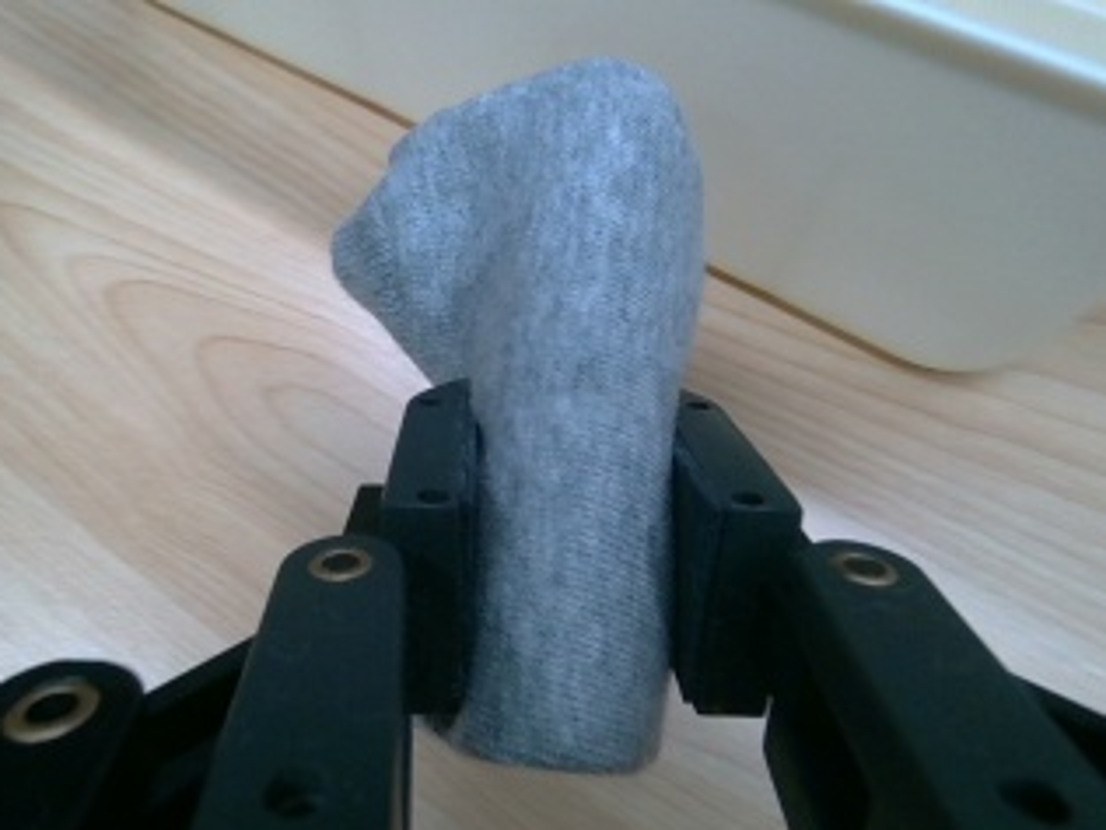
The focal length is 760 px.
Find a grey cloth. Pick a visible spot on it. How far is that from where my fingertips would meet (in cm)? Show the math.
Where the fingertips would meet: pixel (552, 464), depth ~ 11.2 cm
Grey cloth: pixel (523, 253), depth ~ 8.8 cm
Forward = object depth - fingertip depth = 8.8 - 11.2 = -2.4 cm
Right of the fingertips ~ -0.5 cm
Down from the fingertips ~ -2.6 cm
Distance = sqrt(forward**2 + right**2 + down**2) = sqrt((-2.4)**2 + (-0.5)**2 + (-2.6)**2) = 3.6 cm
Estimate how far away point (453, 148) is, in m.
0.10
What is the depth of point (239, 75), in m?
0.22
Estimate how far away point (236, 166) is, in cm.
20.1
